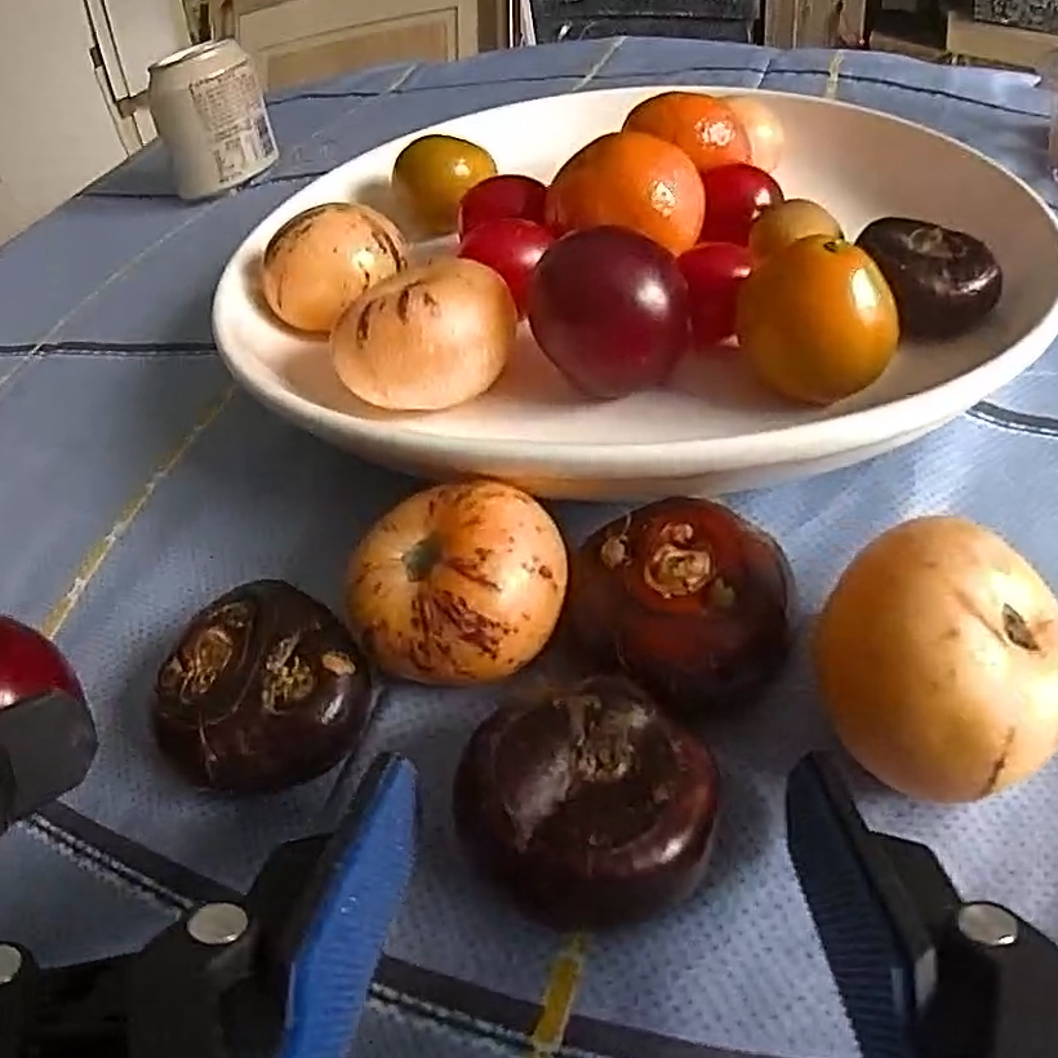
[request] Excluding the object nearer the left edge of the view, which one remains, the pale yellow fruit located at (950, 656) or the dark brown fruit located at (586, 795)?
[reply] the pale yellow fruit
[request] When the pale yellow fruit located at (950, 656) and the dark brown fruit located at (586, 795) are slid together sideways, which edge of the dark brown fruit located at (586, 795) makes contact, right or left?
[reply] right
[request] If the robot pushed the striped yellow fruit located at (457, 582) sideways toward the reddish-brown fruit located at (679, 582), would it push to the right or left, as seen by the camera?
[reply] right
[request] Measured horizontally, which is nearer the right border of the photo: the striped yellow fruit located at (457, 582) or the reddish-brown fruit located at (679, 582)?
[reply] the reddish-brown fruit
